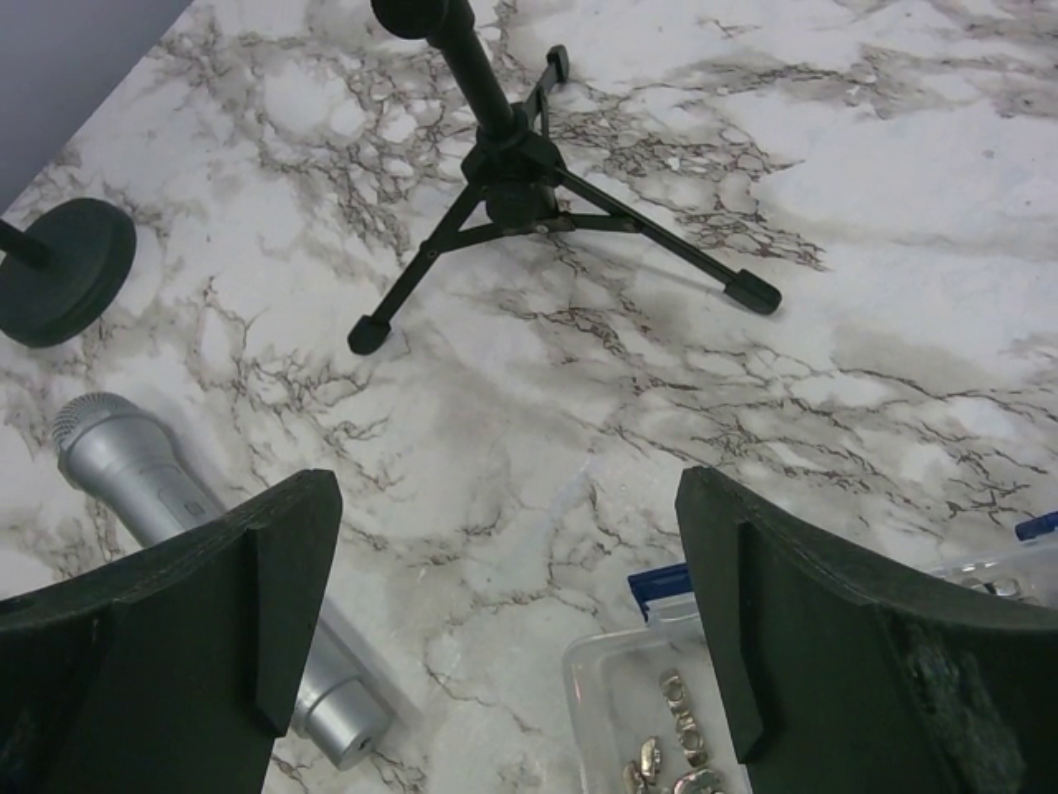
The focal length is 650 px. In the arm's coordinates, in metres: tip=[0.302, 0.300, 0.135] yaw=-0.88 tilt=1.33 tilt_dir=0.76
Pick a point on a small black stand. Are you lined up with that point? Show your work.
Small black stand: at (63, 268)
Going straight down, the gripper lands at: (613, 577)
Gap right in the image ≈ -0.341 m
Gap up in the image ≈ 0.215 m
Image right, in the arm's axes = (cos(yaw), sin(yaw)) = (cos(-0.88), sin(-0.88)) = (0.637, -0.771)
Image up, in the arm's axes = (-sin(yaw), cos(yaw)) = (0.771, 0.637)
Move = gap right * image right + gap up * image up = -0.341 * (0.637, -0.771) + 0.215 * (0.771, 0.637) = (-0.051, 0.400) m
Goal = tip + move = (0.302, 0.300) + (-0.051, 0.400) = (0.251, 0.700) m
Distance to move = sqrt((-0.051)^2 + 0.400^2) = 0.403 m
Lined up (within 0.02 m)? 0.403 >= 0.02, so no
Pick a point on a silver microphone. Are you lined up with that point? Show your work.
Silver microphone: at (116, 450)
Going straight down, the gripper lands at: (613, 577)
Gap right in the image ≈ -0.227 m
Gap up in the image ≈ 0.068 m
Image right, in the arm's axes = (cos(yaw), sin(yaw)) = (cos(-0.88), sin(-0.88)) = (0.637, -0.771)
Image up, in the arm's axes = (-sin(yaw), cos(yaw)) = (0.771, 0.637)
Move = gap right * image right + gap up * image up = -0.227 * (0.637, -0.771) + 0.068 * (0.771, 0.637) = (-0.092, 0.218) m
Goal = tip + move = (0.302, 0.300) + (-0.092, 0.218) = (0.210, 0.518) m
Distance to move = sqrt((-0.092)^2 + 0.218^2) = 0.237 m
Lined up (within 0.02 m)? 0.237 >= 0.02, so no
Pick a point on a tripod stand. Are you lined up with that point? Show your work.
Tripod stand: at (516, 169)
Going straight down, the gripper lands at: (613, 577)
Gap right in the image ≈ -0.015 m
Gap up in the image ≈ 0.151 m
Image right, in the arm's axes = (cos(yaw), sin(yaw)) = (cos(-0.88), sin(-0.88)) = (0.637, -0.771)
Image up, in the arm's axes = (-sin(yaw), cos(yaw)) = (0.771, 0.637)
Move = gap right * image right + gap up * image up = -0.015 * (0.637, -0.771) + 0.151 * (0.771, 0.637) = (0.107, 0.108) m
Goal = tip + move = (0.302, 0.300) + (0.107, 0.108) = (0.409, 0.408) m
Distance to move = sqrt(0.107^2 + 0.108^2) = 0.152 m
Lined up (within 0.02 m)? 0.152 >= 0.02, so no
